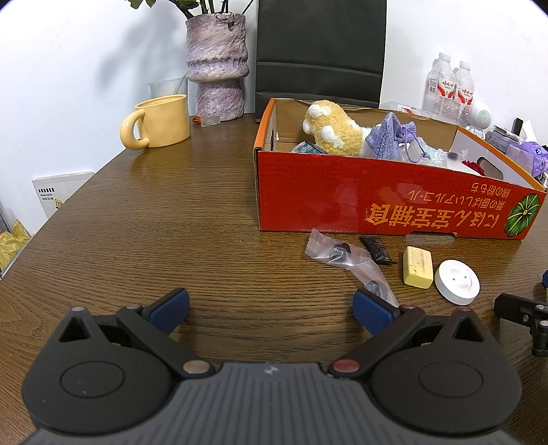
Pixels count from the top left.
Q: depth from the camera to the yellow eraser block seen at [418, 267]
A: Roughly 161 mm.
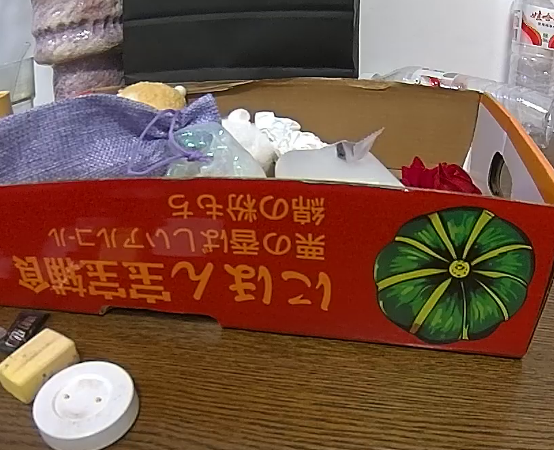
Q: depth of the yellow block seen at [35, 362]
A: Roughly 182 mm.
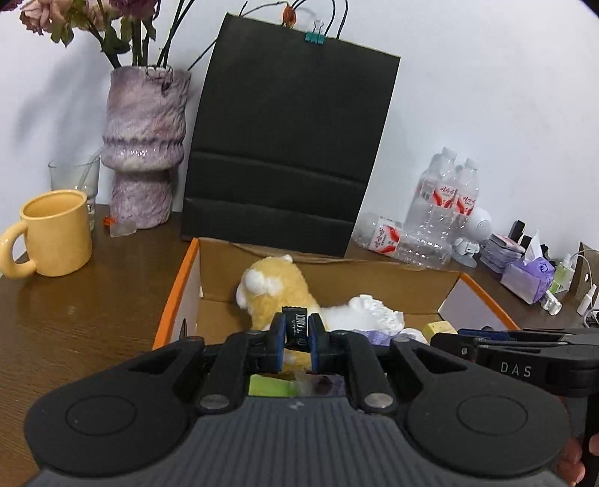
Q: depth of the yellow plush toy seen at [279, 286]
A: Roughly 214 mm.
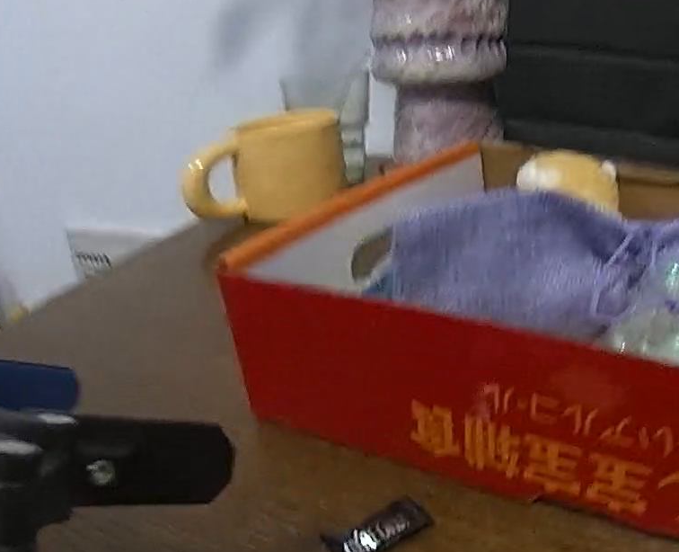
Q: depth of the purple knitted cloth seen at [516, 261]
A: Roughly 220 mm.
